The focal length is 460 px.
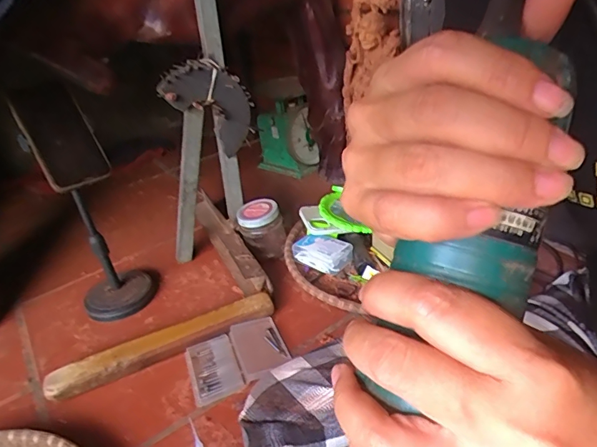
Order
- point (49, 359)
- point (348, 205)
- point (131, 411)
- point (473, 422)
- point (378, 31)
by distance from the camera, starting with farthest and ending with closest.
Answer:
1. point (378, 31)
2. point (49, 359)
3. point (131, 411)
4. point (348, 205)
5. point (473, 422)

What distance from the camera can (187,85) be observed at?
630mm

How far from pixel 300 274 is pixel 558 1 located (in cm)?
56.3

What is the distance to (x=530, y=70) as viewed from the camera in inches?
5.78

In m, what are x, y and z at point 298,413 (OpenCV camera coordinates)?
(0.000, 0.157, 0.377)

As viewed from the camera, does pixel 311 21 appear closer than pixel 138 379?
No

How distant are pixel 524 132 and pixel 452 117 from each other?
2.3cm

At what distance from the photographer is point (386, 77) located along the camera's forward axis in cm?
18.9

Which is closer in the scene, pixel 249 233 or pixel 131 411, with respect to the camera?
pixel 131 411

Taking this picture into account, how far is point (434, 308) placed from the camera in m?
0.145

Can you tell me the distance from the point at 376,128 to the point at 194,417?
469 mm

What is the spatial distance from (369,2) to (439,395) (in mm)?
741

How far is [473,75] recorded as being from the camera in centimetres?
15.1

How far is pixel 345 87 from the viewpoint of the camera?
2.736 feet

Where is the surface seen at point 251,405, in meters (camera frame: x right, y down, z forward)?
(-0.042, 0.164, 0.411)

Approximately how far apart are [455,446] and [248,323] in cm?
51.9

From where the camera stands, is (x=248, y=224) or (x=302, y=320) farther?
(x=248, y=224)

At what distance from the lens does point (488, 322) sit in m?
0.143

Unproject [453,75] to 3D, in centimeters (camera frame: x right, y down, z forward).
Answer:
(5.3, -5.1, 15.5)

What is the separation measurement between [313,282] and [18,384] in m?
0.427

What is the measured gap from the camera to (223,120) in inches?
26.62

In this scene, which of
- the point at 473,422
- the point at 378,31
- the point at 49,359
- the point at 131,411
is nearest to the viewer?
the point at 473,422

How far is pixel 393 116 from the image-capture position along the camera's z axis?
0.169 m
